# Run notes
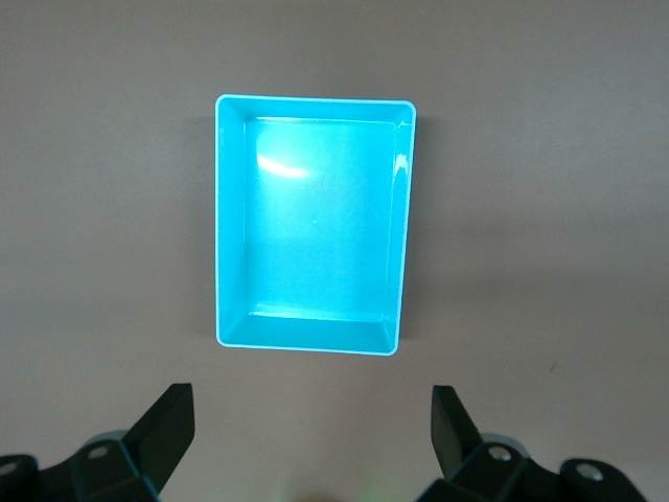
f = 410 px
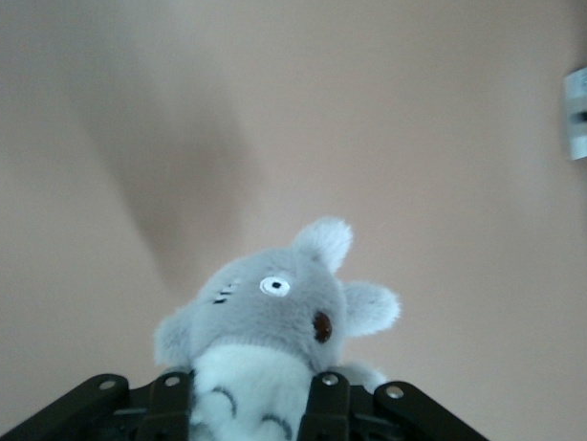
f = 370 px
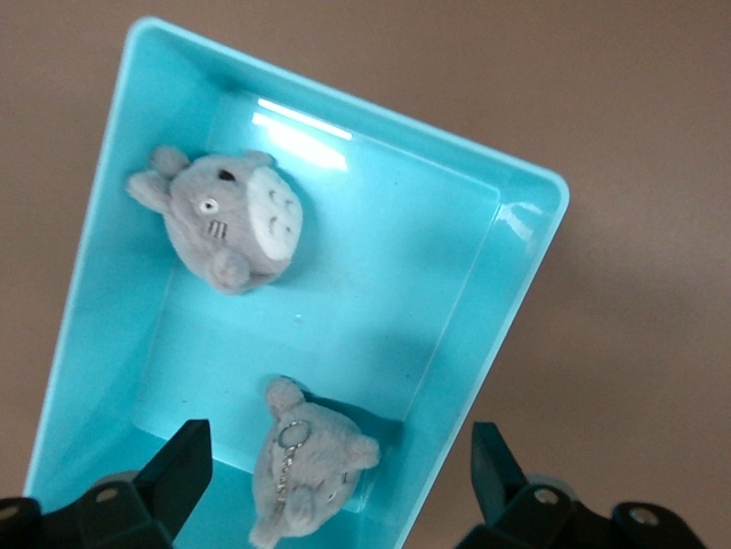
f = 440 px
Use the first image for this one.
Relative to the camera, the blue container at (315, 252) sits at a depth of 62cm.
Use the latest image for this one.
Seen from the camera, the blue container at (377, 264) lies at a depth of 34cm.
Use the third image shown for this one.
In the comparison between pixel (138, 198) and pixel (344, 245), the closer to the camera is pixel (138, 198).
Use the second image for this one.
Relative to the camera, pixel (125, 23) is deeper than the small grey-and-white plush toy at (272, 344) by 13cm.
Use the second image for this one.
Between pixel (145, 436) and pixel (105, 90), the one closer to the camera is pixel (145, 436).
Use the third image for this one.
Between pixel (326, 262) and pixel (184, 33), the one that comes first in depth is pixel (184, 33).
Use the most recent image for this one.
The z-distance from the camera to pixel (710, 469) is 36cm.
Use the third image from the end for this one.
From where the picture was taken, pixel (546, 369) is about 64cm away.
